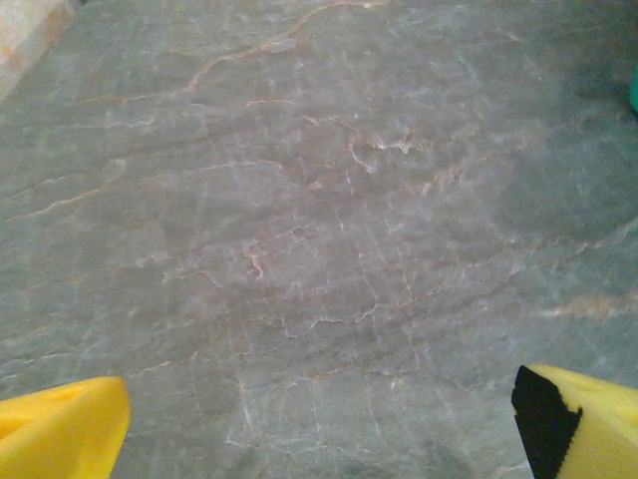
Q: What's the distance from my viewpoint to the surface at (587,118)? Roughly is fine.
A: 23 cm
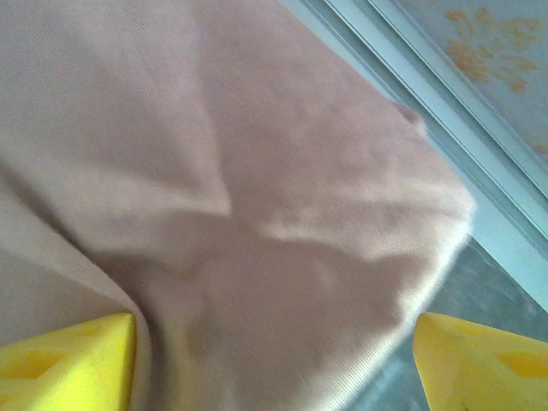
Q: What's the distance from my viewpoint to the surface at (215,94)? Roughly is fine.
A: 11 cm
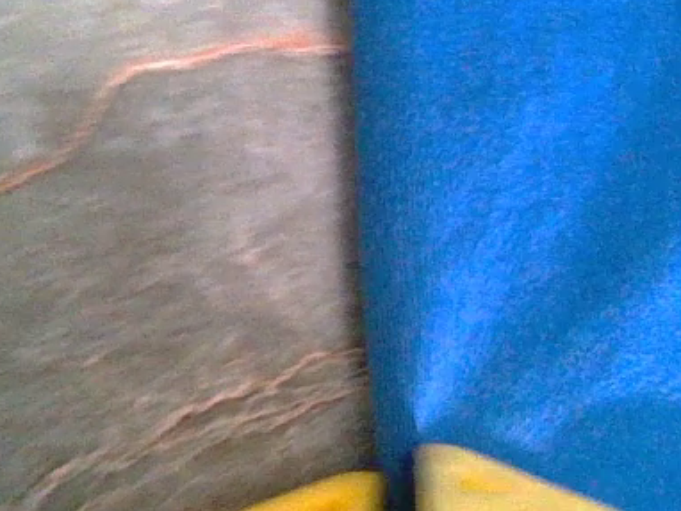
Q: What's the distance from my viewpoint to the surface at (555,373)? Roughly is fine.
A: 11 cm
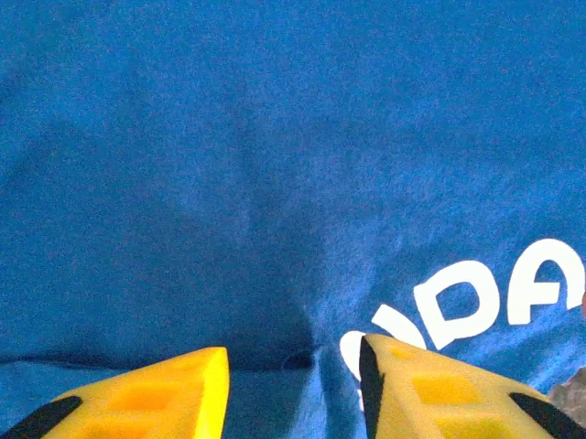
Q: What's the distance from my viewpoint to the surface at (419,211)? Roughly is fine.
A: 12 cm
